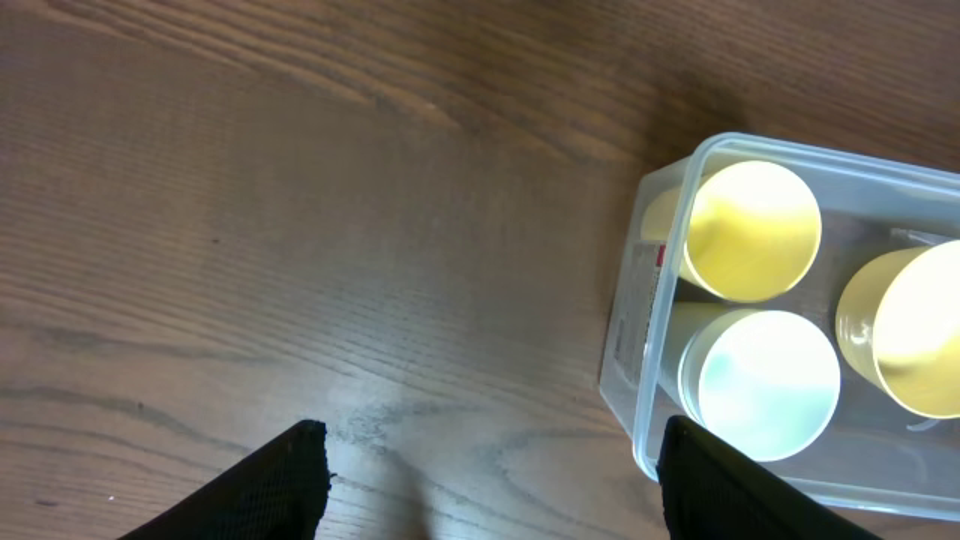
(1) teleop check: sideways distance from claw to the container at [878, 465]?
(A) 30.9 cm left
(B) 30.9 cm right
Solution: (B) 30.9 cm right
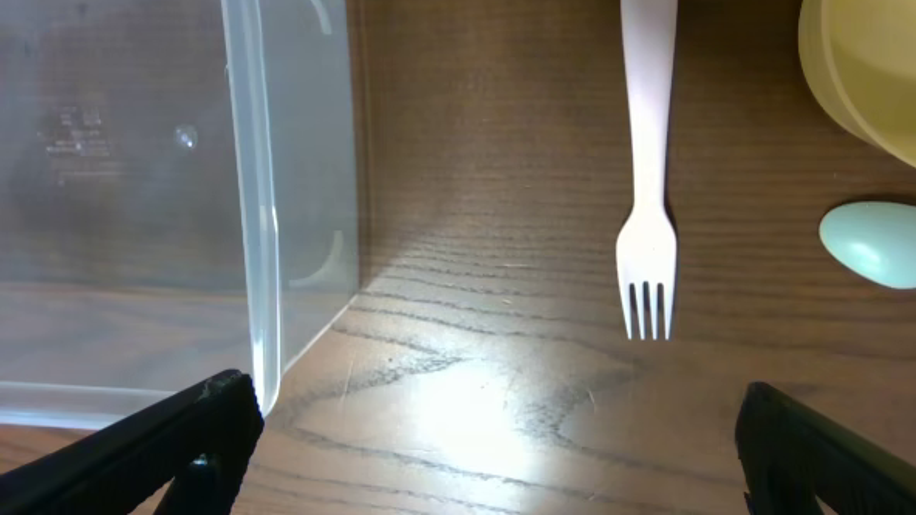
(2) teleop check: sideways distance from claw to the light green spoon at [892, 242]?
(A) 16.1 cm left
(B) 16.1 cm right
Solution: (B) 16.1 cm right
